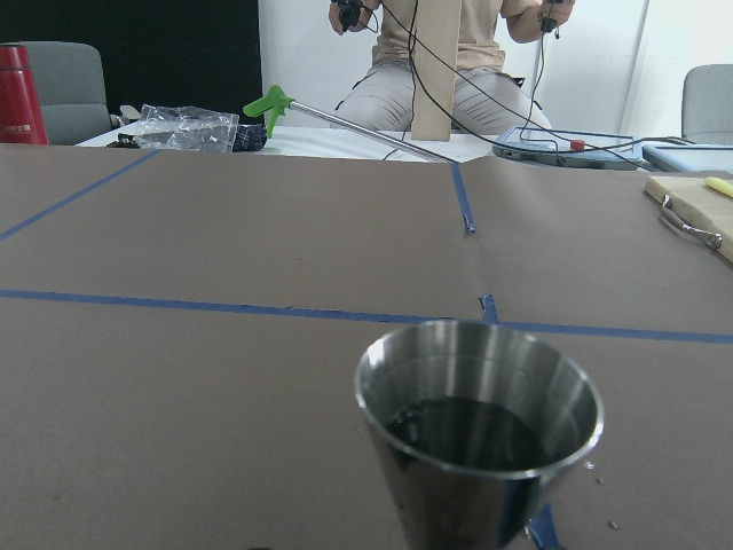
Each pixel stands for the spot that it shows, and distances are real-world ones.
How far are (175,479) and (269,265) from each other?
8.37 inches

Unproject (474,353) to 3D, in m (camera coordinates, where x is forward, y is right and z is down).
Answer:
(0.126, 0.026, 0.018)

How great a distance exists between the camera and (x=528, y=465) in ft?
0.385

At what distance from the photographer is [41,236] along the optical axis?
460mm

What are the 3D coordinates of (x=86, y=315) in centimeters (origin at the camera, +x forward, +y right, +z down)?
(34.8, -18.3, 2.5)

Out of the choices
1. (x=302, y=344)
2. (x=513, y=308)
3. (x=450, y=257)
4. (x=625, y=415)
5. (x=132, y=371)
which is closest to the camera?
(x=625, y=415)

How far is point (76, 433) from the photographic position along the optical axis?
0.830 feet

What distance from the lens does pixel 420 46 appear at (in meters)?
1.191

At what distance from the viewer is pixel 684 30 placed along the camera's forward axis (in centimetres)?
230.7

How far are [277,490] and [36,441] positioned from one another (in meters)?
0.120

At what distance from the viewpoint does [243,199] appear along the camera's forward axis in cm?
55.5

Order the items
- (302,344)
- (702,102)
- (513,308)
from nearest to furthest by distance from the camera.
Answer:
(302,344)
(513,308)
(702,102)

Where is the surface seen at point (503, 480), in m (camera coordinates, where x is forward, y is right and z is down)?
(0.093, 0.024, 0.035)

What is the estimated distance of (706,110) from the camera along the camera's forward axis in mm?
2006

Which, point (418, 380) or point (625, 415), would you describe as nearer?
point (418, 380)

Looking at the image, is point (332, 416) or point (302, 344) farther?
point (302, 344)

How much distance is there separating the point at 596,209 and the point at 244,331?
397mm

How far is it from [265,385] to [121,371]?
8.2 centimetres

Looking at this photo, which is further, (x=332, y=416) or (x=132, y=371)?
(x=132, y=371)

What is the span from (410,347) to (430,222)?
1.283ft

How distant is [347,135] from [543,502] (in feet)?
4.190

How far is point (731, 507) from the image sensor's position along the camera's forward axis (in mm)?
222

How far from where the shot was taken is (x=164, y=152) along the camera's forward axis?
719mm
